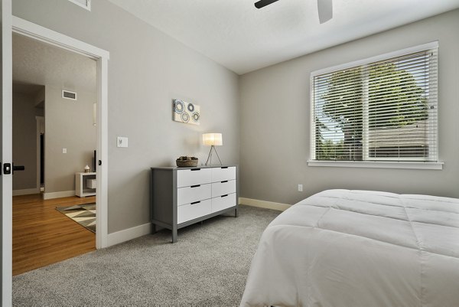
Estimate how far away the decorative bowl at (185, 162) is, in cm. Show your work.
Opposite edges: (175, 161), (198, 161)
Real size: about 29.4 cm
Apparent size = 198 - 175 = 23 px
Focal length: about 210 px
Depth = focal length * real size / apparent size = 210 * 29.4 / 23 = 268.4 cm
